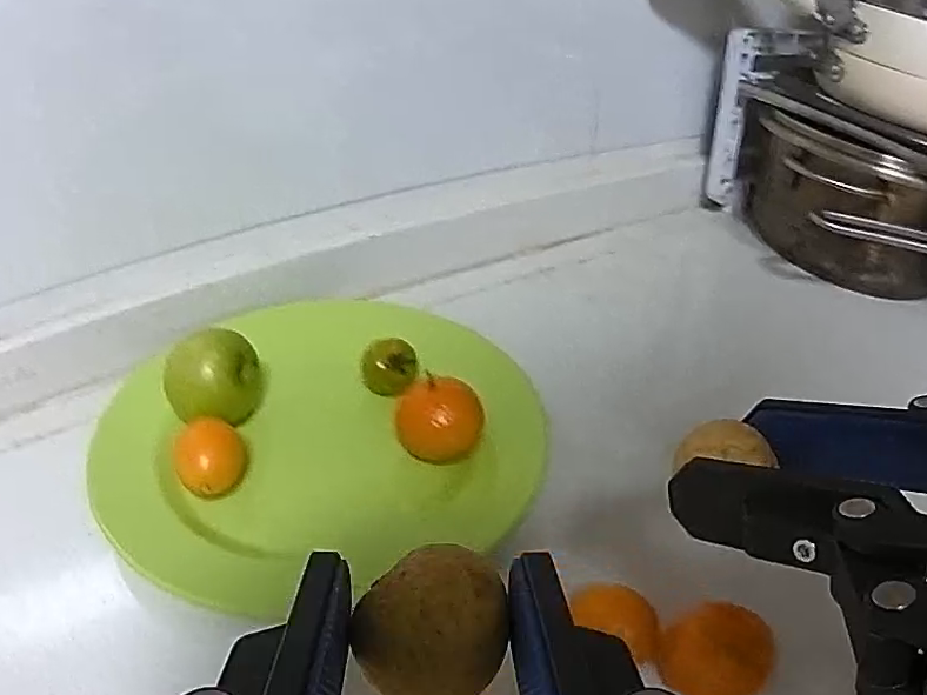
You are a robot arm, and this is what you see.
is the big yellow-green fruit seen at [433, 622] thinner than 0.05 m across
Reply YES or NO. YES
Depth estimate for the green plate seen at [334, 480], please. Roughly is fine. around 34 cm
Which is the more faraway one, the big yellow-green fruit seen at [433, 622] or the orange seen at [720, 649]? the orange
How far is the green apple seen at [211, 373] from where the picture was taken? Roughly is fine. around 34 cm
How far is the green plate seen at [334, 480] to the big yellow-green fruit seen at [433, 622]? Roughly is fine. around 23 cm
